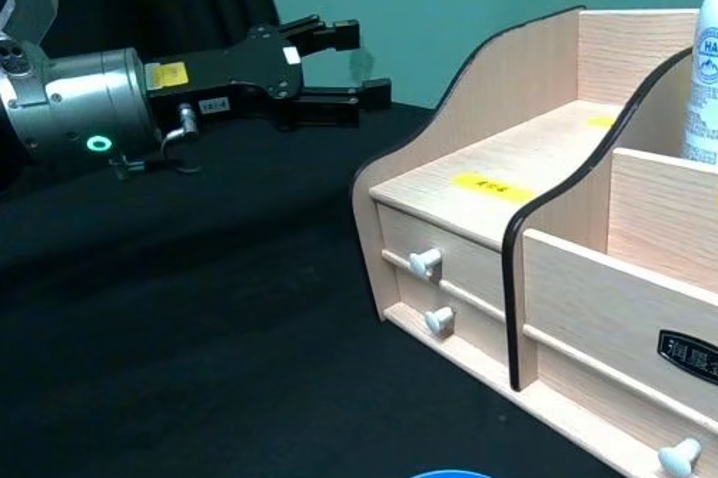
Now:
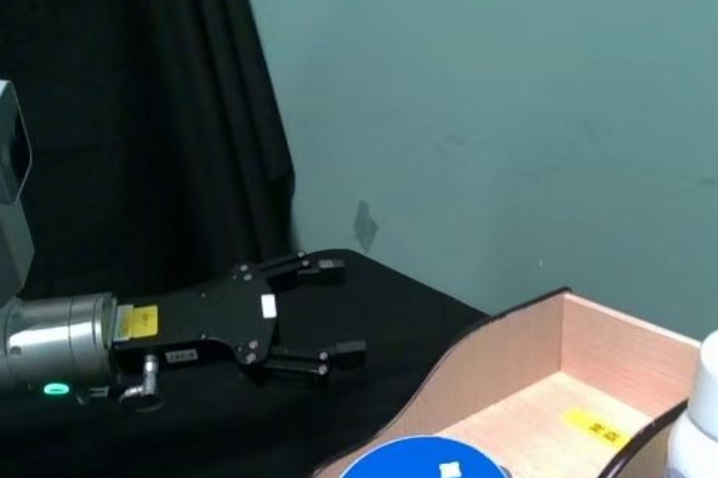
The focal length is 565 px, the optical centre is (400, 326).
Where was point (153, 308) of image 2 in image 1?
[180, 64]
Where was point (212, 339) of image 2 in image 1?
[243, 83]
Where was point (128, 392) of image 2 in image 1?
[169, 136]
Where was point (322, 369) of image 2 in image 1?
[353, 100]
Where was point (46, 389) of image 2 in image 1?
[90, 144]
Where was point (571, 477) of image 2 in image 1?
hidden
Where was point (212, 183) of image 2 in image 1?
[196, 40]
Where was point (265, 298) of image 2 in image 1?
[287, 49]
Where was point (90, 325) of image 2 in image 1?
[124, 72]
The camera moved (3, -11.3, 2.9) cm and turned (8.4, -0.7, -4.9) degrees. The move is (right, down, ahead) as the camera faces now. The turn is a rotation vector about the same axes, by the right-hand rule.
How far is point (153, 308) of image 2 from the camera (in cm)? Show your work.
Same point in image 1: (180, 64)
Lens distortion: small
Without the rotation = (180, 64) rotated by (-8.4, 0.7, 4.9) degrees = (218, 144)
Disparity in y = 144 - 308 = -164 px
Pixels from centre = 144 - 326 = -182 px
Depth = (focal length * move down - pixels from centre * move ahead) / disparity = (565 * (-11.3) - (-182) * 2.9) / (-164) = (-6384.5 - (-527.8)) / (-164) = -5856.7 / (-164) = 35.7 cm
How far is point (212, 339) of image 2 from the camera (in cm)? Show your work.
Same point in image 1: (243, 83)
Lens distortion: small
Without the rotation = (243, 83) rotated by (-8.4, 0.7, 4.9) degrees = (275, 165)
Disparity in y = 165 - 339 = -174 px
Pixels from centre = 165 - 326 = -161 px
Depth = (focal length * move down - pixels from centre * move ahead) / disparity = (565 * (-11.3) - (-161) * 2.9) / (-174) = (-6384.5 - (-466.9)) / (-174) = -5917.6 / (-174) = 34.0 cm
